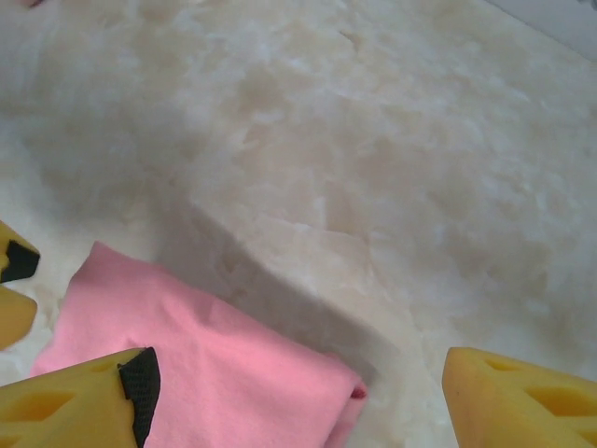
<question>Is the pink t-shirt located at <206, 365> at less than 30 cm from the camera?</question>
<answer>Yep</answer>
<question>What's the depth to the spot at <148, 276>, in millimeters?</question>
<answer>~204 mm</answer>
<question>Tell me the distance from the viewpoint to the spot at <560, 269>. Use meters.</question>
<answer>~0.252 m</answer>
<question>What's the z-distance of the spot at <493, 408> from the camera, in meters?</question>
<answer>~0.071 m</answer>
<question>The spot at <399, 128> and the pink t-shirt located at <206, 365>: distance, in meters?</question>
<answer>~0.220 m</answer>
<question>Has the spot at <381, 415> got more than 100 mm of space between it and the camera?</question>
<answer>Yep</answer>
